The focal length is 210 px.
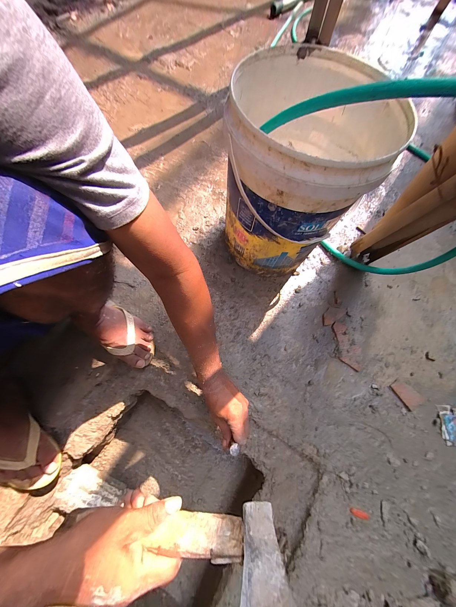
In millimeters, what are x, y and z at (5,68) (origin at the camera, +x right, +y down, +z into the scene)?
(-120, -127, 114)

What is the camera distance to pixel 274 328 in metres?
0.59

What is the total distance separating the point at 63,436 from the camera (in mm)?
496

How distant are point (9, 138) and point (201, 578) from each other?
37.71 inches

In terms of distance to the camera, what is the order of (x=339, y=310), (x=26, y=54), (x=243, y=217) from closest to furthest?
(x=26, y=54) < (x=243, y=217) < (x=339, y=310)

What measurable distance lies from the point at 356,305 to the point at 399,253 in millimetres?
275

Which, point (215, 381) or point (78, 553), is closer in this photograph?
point (78, 553)

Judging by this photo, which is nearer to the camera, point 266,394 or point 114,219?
point 114,219

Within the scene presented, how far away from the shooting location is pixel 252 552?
8.20 inches

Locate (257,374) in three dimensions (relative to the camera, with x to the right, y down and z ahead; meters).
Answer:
(0.076, 0.181, 0.537)

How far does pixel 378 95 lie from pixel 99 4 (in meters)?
1.45

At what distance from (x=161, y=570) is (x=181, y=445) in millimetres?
504

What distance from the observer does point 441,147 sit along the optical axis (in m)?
0.36

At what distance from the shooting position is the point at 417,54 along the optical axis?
48.53 inches

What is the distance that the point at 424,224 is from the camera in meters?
0.43

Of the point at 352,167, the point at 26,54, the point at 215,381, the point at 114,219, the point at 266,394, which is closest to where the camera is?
the point at 26,54

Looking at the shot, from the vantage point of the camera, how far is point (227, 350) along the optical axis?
0.55 m

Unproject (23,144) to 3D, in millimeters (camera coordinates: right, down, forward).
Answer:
(-127, -99, 132)

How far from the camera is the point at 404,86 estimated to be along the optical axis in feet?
0.85

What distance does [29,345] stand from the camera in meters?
0.52

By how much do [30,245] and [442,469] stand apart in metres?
0.82

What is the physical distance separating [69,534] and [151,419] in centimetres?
51.4

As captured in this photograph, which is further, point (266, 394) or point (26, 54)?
point (266, 394)
